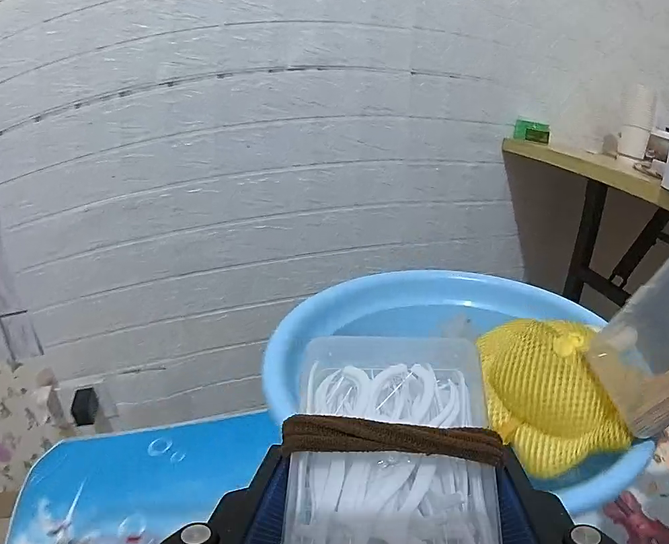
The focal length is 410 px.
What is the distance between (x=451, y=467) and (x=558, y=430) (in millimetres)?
124

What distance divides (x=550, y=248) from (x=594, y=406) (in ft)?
2.525

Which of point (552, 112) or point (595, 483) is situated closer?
point (595, 483)

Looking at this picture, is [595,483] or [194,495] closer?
[595,483]

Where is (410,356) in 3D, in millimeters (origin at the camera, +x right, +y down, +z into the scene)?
(22, 24, 114)

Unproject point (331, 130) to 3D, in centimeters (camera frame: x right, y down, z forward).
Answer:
(-1.0, -22.7, 63.2)

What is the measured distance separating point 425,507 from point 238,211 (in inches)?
23.97

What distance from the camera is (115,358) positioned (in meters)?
0.672

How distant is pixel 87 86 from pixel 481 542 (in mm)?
688

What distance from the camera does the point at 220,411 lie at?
0.777 meters

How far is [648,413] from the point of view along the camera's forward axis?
0.141 m

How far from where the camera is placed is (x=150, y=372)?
704 mm

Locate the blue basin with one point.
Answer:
[319, 329]

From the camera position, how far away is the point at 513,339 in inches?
8.73

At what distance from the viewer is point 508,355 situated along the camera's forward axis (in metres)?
0.213

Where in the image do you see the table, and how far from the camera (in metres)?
[130,484], 0.259 metres

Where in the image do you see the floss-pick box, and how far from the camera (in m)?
(392,484), 0.086 m

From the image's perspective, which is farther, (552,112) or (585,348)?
(552,112)

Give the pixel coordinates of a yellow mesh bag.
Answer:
(547, 397)

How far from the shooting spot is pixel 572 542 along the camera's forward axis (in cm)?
5.7

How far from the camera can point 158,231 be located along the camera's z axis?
2.031 ft
